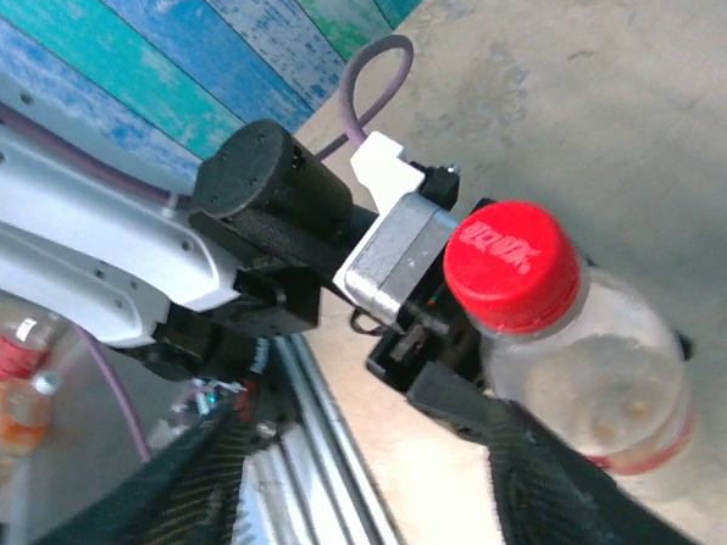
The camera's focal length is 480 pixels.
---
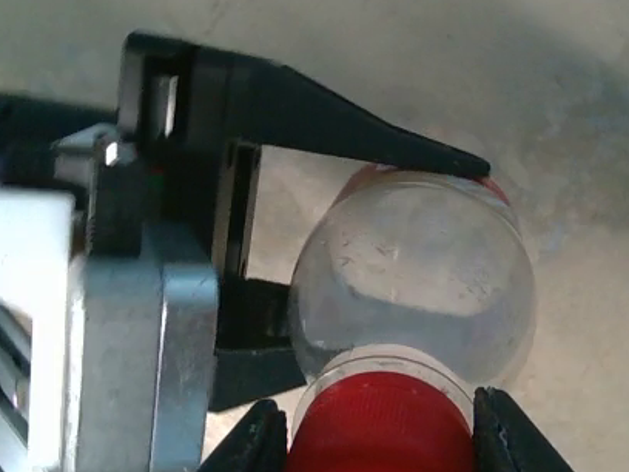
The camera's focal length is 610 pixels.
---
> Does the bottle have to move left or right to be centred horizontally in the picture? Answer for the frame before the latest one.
left
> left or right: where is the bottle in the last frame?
right
